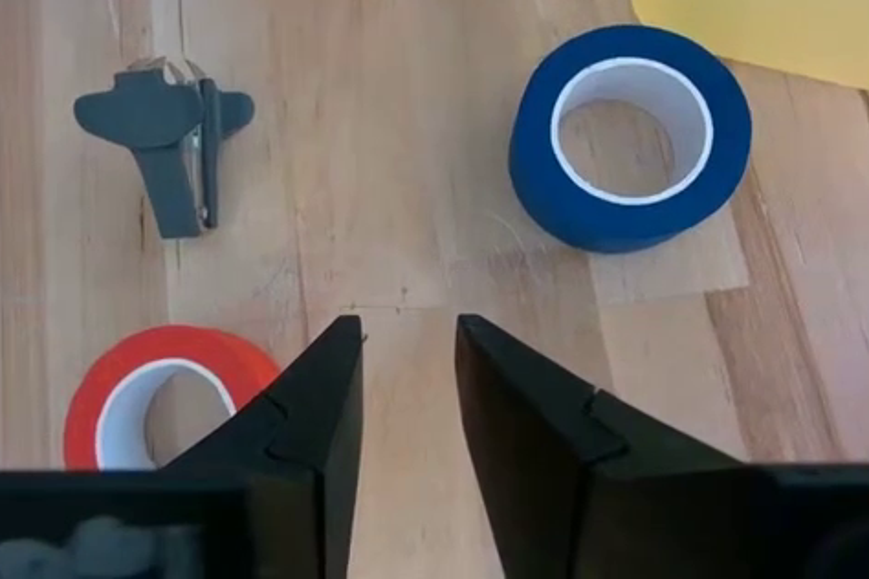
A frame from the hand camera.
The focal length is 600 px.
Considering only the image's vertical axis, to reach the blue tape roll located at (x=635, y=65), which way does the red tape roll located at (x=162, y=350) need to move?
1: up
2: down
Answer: 1: up
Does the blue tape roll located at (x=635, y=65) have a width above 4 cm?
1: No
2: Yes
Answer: 2: Yes
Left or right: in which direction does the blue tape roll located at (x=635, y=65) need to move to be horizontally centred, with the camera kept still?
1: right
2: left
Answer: 2: left
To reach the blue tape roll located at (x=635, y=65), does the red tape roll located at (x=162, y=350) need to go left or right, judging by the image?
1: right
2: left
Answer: 1: right
